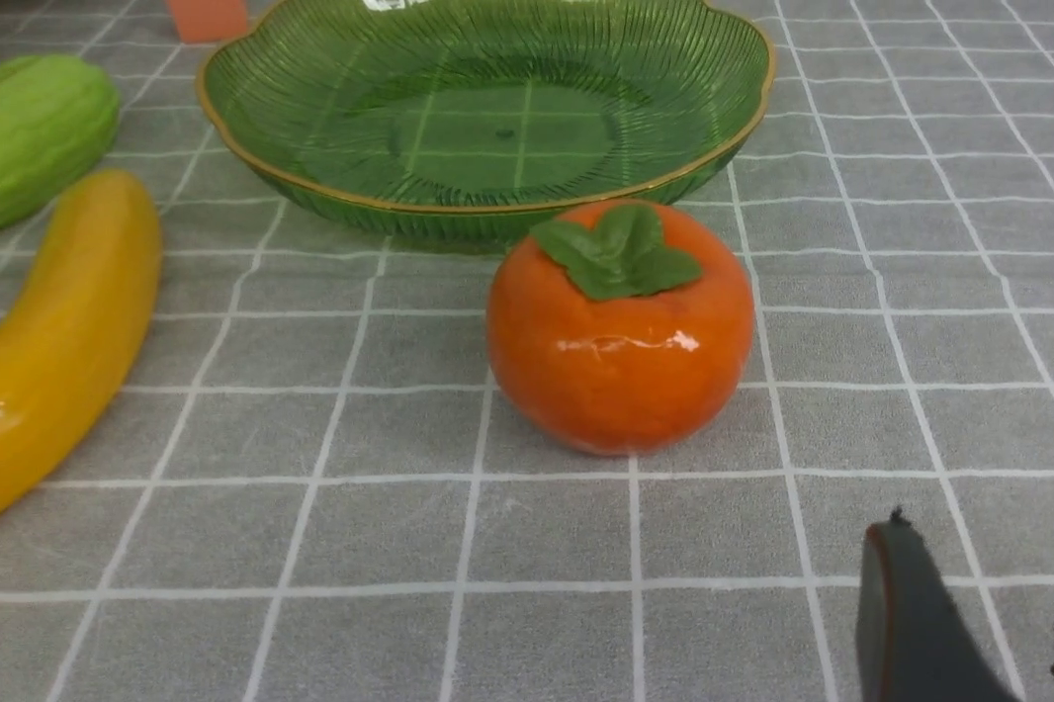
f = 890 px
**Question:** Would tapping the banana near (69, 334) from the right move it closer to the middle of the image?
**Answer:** no

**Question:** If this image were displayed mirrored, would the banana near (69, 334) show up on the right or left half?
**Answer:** right

